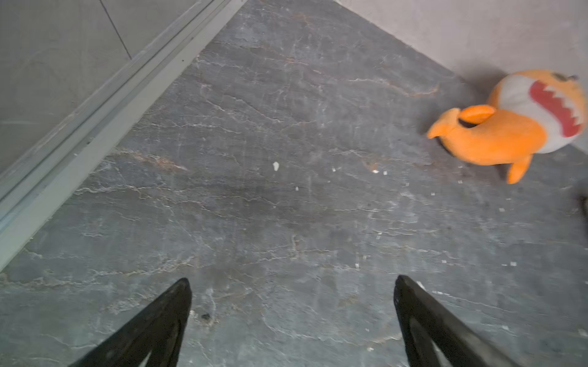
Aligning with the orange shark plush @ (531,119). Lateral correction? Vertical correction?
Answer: 12.2 inches right, then 1.3 inches up
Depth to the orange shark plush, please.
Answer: 10.4 inches
